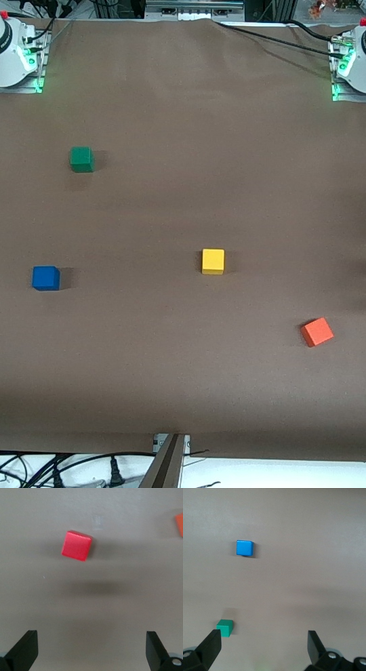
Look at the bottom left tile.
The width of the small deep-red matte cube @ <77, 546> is 0.054 m.
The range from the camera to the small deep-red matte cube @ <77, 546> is 0.366 m.
